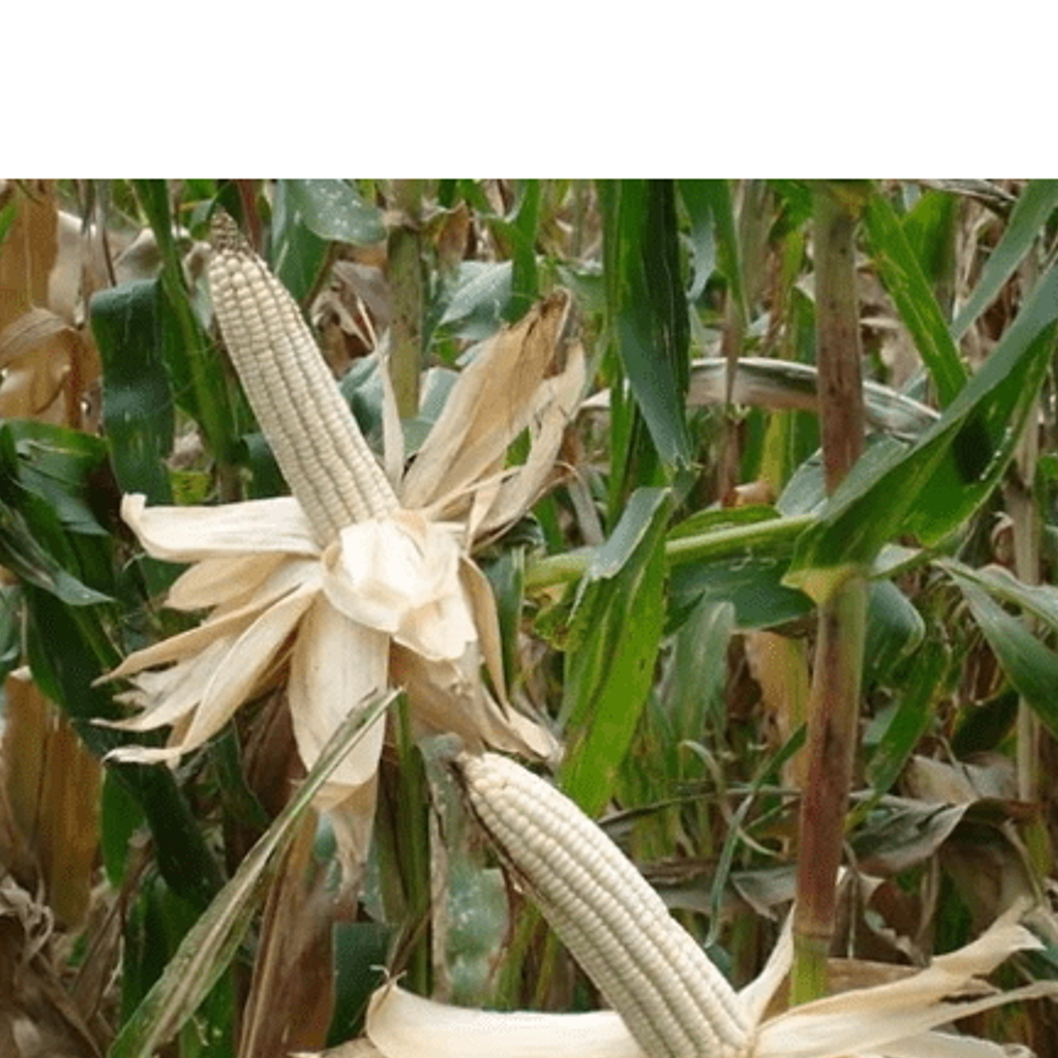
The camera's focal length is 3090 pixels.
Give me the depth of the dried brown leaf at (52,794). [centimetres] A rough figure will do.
184 cm.
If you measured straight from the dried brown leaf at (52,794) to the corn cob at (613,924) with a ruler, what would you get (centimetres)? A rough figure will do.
About 45 cm, straight-line.
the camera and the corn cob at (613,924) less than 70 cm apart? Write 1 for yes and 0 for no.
0
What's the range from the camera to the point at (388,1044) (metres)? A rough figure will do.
About 1.61 m from the camera.
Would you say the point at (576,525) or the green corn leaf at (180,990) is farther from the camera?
The point at (576,525) is more distant.
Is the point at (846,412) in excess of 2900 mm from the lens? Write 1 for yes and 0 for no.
0
